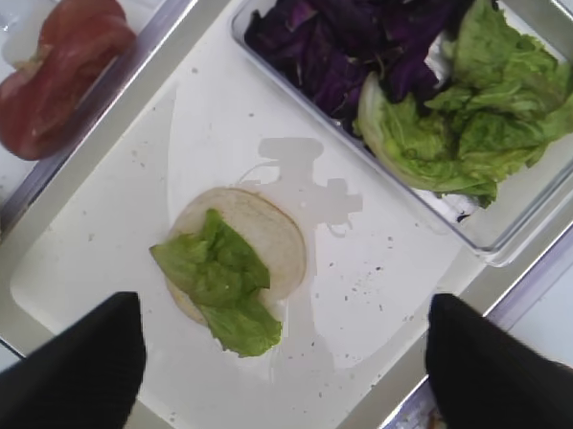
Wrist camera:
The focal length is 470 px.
What depth would a depth sensor at the camera report for the lettuce leaf at [217, 286]?
1: 7.3 in
2: 11.1 in
3: 16.8 in
4: 25.3 in
2

Report the depth value at the surface at [396, 151].
1: 5.4 in
2: 2.7 in
3: 1.3 in
4: 10.8 in
4

Tell me how far into the scene the surface at [299, 202] sits, measured from the camera.
1: 7.0 in
2: 12.0 in
2

The surface at [297, 357] — depth?
1: 12.5 in
2: 3.4 in
3: 6.5 in
4: 24.2 in
1

Tell me how far into the scene the surface at [566, 323] sits, measured from the camera.
1: 12.3 in
2: 27.1 in
1

I want to know how far the surface at [278, 355] is from the camera.
1: 27.2 in
2: 12.5 in
3: 2.7 in
4: 5.8 in
2

Give me the range from the camera to the surface at [182, 58].
1: 11.5 in
2: 17.7 in
1

Let me check the distance from the lettuce leaf at [217, 286] to the surface at [182, 58].
1: 3.5 in
2: 5.7 in
2

